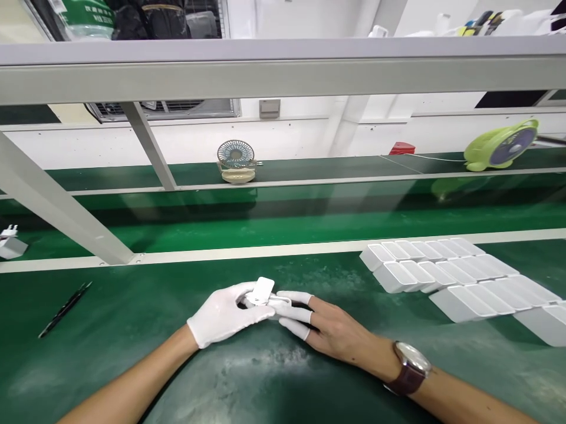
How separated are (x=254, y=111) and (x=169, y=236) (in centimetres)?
200.9

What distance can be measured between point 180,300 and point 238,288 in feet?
0.453

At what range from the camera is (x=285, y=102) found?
1.820 metres

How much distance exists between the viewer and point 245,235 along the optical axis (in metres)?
0.530

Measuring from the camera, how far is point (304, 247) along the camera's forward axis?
44.7cm

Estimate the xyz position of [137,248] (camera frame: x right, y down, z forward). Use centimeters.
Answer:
(-38.4, 13.0, 43.1)

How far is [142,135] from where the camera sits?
52.9cm

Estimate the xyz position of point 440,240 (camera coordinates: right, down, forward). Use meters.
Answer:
(0.363, 0.089, 0.498)

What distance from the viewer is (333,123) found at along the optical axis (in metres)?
2.080

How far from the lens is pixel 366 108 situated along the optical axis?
172.5cm

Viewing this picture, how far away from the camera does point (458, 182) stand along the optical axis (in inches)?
46.57

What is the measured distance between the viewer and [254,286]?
1.023ft

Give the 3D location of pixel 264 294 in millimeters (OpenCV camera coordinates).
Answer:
(-32, 179, 296)

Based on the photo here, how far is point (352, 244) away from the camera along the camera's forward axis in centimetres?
47.3

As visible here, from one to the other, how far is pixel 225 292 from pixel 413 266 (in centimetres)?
36.8
